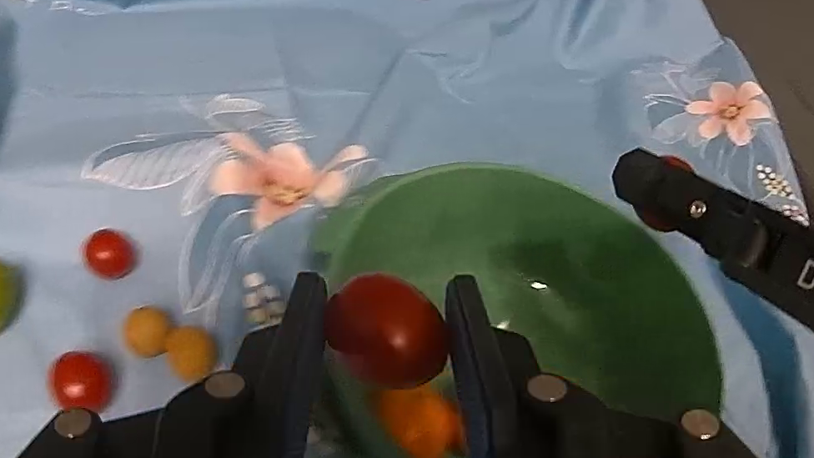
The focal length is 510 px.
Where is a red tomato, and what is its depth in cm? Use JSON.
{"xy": [388, 332], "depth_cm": 10.7}
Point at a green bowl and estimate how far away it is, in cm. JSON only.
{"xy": [605, 309], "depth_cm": 29.1}
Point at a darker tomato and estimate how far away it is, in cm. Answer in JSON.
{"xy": [77, 378], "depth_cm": 18.3}
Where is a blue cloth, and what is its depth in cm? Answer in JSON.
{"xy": [22, 83], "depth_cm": 33.6}
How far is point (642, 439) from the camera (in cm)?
6.6
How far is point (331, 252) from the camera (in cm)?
21.7
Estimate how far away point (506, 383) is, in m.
0.080
